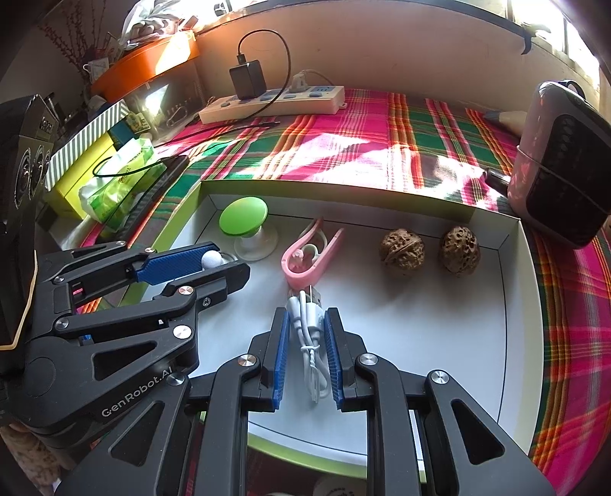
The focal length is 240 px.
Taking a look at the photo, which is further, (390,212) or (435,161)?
(435,161)

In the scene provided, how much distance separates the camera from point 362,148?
0.715 feet

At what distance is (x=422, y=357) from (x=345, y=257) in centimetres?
7.8

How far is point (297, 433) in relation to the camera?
9.6cm

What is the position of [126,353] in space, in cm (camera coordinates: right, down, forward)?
(-6.5, 3.6, 6.2)

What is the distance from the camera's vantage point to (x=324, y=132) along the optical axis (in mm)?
252

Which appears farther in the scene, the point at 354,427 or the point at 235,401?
the point at 354,427

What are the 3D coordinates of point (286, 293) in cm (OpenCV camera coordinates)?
(-1.0, 2.3, 14.3)

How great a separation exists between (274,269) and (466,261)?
12.0 cm

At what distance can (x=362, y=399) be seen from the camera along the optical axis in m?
0.07

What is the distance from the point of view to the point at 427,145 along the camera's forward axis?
218mm

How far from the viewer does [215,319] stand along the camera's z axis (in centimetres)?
14.0

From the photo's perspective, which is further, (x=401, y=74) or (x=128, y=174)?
(x=401, y=74)

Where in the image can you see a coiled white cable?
(310,336)

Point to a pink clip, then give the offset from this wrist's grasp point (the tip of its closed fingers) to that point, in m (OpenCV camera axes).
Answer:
(311,254), offset (0.004, -0.038, 0.011)

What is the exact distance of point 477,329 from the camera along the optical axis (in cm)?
10.8

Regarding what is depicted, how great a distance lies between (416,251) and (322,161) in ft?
0.45

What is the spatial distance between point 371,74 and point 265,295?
429 mm

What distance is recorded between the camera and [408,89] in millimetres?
321
